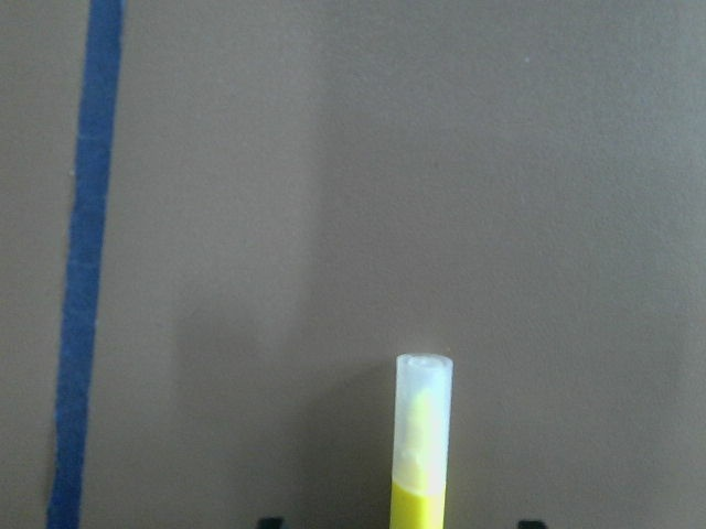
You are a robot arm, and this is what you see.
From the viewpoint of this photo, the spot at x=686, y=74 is 0.144 m away.
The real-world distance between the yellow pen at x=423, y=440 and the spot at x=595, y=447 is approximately 0.057 m.
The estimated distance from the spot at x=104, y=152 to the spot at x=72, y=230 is 0.024 m.
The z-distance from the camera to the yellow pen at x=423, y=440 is 0.140 m.
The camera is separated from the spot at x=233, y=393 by 0.152 m.
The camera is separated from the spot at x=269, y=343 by 0.151 m.
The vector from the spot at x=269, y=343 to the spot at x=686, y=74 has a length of 0.143 m.
